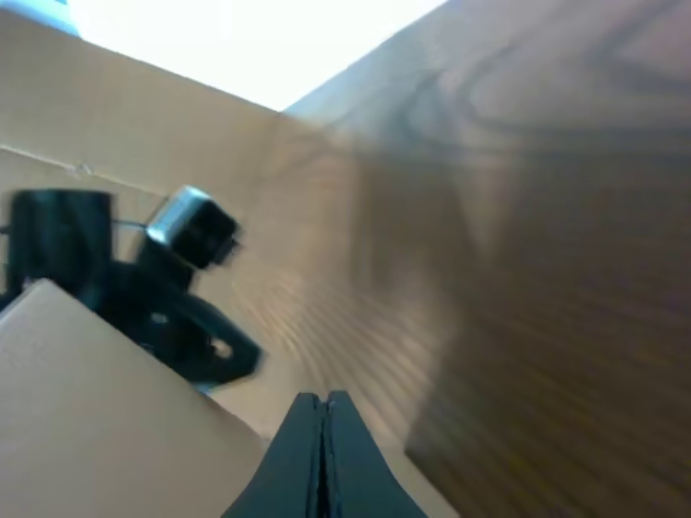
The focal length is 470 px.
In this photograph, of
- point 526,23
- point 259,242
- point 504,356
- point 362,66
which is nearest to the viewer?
point 504,356

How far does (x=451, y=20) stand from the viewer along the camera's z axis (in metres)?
0.36

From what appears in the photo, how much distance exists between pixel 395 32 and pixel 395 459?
0.39 metres

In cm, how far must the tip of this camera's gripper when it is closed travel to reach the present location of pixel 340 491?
3.5

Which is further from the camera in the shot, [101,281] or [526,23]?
[526,23]

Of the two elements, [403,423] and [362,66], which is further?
[362,66]

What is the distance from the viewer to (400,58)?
434mm

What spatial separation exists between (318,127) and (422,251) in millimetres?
342

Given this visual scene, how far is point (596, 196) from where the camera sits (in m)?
0.21

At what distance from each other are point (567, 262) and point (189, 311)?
0.641 ft

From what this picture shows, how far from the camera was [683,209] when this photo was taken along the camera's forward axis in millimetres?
179

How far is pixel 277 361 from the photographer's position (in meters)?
0.55

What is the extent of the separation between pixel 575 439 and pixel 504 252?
0.326 ft

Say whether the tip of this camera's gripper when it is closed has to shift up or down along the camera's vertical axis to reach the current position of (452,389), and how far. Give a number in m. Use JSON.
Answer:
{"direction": "down", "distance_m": 0.039}

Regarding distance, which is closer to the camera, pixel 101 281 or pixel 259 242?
pixel 101 281

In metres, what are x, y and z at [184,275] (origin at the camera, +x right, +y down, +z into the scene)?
(-0.105, 0.011, 0.301)

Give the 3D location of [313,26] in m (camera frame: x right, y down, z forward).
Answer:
(-0.037, -0.260, 0.518)

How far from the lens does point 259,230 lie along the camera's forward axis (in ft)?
2.53

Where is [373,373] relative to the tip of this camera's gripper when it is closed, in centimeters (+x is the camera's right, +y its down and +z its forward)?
(2.6, 5.0, 25.2)

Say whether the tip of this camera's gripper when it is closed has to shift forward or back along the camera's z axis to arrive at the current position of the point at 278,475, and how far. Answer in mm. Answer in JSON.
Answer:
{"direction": "back", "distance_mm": 31}

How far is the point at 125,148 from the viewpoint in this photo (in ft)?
2.43

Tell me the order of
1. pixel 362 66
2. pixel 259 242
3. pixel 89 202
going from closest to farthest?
pixel 89 202, pixel 362 66, pixel 259 242

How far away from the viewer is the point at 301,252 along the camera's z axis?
55.5cm

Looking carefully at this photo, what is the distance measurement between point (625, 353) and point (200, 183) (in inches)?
28.89

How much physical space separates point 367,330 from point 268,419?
22.3 cm

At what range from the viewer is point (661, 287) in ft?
0.59

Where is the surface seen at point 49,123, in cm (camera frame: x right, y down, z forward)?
(-45.8, -21.1, 69.3)
